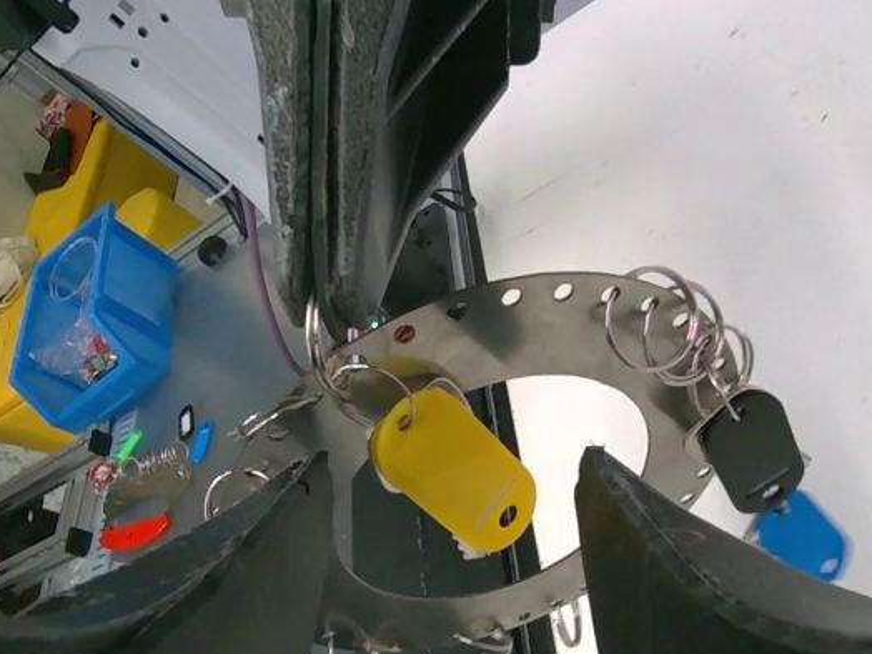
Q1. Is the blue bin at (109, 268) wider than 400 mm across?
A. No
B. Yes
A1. A.

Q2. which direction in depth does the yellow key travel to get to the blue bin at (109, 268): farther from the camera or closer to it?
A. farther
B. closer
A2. A.

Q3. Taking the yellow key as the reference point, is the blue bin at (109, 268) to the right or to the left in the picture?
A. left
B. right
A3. A.

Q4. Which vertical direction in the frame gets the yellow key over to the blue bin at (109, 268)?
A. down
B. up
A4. B.

